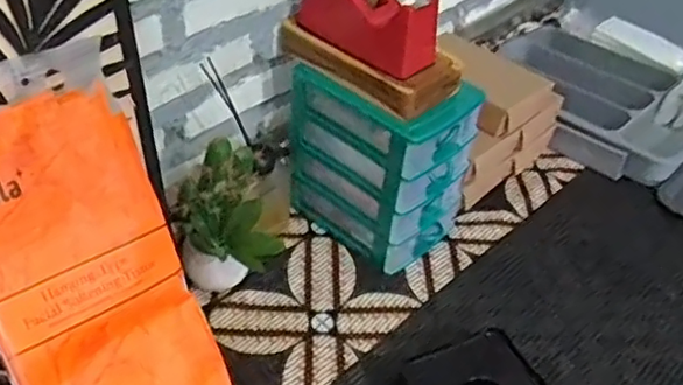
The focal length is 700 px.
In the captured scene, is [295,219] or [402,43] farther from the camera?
[295,219]

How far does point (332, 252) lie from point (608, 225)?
1.180 feet

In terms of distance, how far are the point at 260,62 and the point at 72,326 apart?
0.393m

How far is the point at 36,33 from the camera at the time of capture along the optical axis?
553 mm

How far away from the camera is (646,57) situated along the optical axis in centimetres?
112.0

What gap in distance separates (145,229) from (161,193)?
12.4 cm

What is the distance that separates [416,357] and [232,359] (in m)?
0.194

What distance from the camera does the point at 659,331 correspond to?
0.788 metres

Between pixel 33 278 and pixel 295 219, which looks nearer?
pixel 33 278

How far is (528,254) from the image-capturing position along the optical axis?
0.872m

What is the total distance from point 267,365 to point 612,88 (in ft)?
2.330

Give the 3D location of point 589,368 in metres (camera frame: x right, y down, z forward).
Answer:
(0.259, 0.184, 0.763)

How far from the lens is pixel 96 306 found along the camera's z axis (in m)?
0.577

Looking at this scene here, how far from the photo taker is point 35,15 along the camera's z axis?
0.547 meters

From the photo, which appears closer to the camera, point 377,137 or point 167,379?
point 167,379

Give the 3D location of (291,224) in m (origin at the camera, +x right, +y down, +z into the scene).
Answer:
(-0.066, 0.042, 0.911)

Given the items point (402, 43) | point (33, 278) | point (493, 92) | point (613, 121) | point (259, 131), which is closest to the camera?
point (33, 278)

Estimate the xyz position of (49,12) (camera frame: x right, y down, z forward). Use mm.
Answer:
(-241, -149, 554)

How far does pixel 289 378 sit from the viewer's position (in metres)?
0.730

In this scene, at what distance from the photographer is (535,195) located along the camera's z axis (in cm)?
96.8

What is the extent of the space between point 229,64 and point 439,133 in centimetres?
24.8

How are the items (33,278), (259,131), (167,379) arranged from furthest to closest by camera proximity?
(259,131) → (167,379) → (33,278)

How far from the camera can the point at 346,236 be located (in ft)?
2.907
